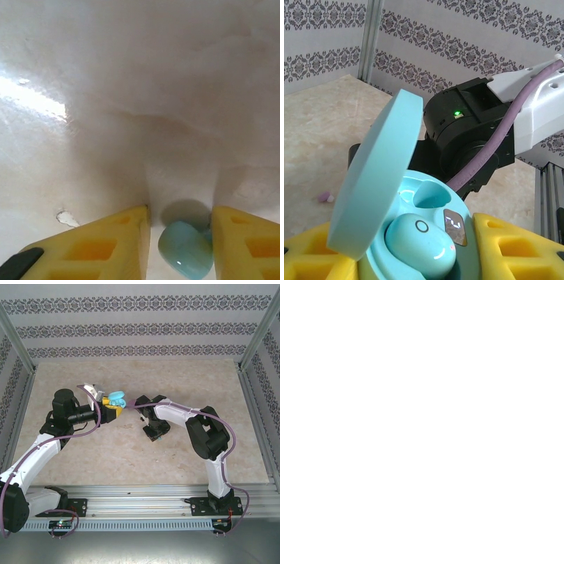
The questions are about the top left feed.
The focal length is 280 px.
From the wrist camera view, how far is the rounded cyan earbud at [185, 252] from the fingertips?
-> 0.010 m
